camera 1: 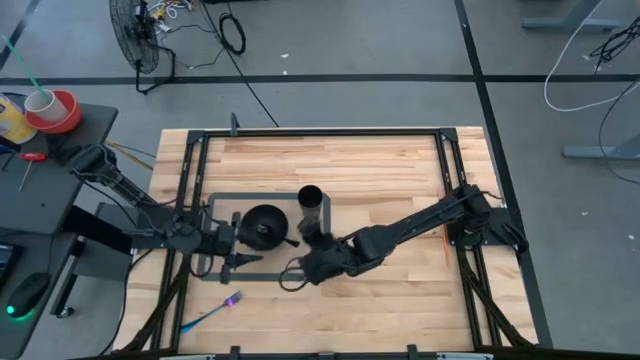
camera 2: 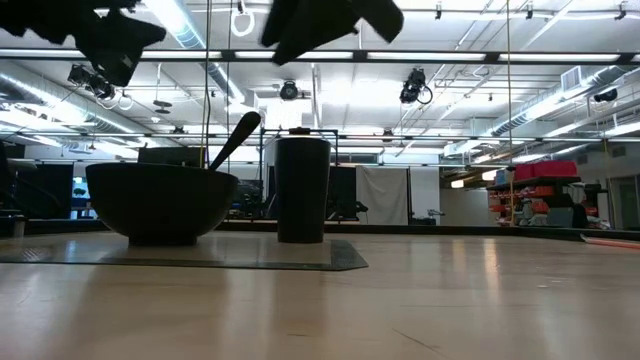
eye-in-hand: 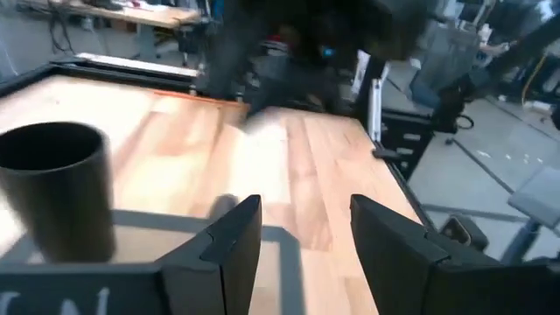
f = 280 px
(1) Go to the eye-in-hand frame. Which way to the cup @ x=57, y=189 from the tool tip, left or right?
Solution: left
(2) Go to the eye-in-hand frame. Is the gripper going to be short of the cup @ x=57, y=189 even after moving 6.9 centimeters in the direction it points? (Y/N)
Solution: Y.
